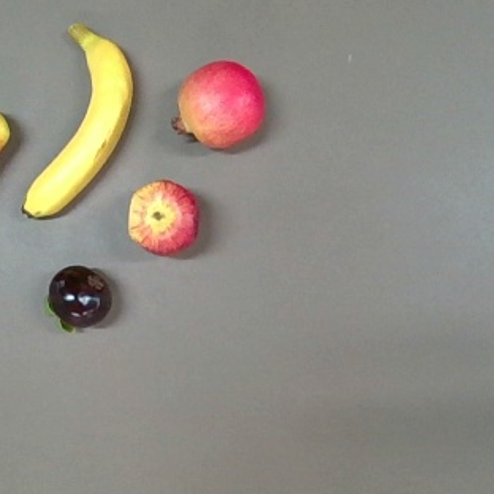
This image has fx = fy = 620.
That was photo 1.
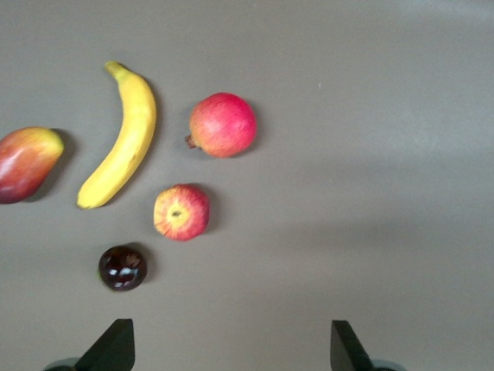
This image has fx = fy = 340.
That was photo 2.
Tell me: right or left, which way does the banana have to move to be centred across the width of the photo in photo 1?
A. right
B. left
A. right
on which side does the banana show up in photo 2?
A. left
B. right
A. left
